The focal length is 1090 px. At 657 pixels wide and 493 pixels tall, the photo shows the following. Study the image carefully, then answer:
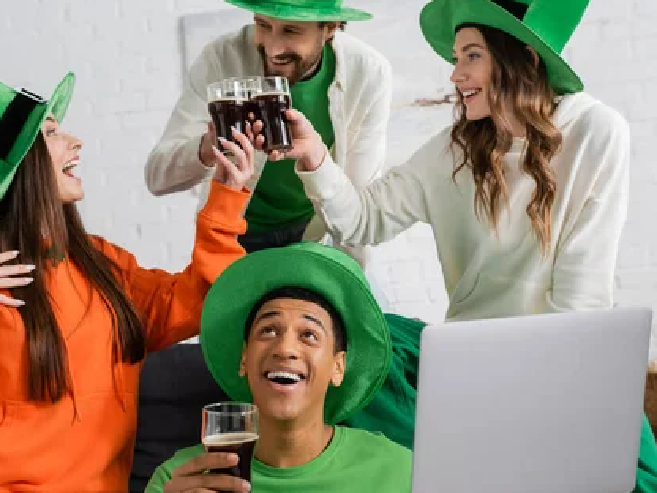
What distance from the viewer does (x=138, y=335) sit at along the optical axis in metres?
2.21

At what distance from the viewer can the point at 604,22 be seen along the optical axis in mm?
4763

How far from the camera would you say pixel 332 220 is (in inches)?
93.0

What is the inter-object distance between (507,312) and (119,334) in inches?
31.9

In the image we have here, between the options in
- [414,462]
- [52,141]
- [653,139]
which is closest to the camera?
[414,462]

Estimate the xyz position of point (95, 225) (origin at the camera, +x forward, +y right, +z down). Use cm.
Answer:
(522, -112, -10)

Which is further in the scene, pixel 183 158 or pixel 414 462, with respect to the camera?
pixel 183 158

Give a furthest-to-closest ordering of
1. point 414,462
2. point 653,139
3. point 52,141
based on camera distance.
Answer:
point 653,139, point 52,141, point 414,462

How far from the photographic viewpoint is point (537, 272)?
2267 mm

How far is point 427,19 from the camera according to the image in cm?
247

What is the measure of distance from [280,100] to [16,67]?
3549 millimetres

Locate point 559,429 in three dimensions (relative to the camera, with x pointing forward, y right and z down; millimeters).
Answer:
(1481, 315, 249)

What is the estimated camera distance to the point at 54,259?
2232 millimetres

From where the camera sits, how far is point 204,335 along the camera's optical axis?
207 cm

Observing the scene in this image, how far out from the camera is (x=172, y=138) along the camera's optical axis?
8.76 ft

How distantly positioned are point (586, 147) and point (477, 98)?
0.25 metres

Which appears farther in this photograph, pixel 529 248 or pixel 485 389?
pixel 529 248

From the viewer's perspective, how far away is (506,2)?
2261 millimetres

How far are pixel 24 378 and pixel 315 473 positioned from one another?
0.63m

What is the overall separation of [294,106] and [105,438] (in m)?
0.96

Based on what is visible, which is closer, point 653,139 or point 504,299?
point 504,299

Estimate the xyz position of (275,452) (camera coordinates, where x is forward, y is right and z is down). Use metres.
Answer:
(1.87, -0.09, 0.36)

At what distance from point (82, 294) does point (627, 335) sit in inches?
45.5
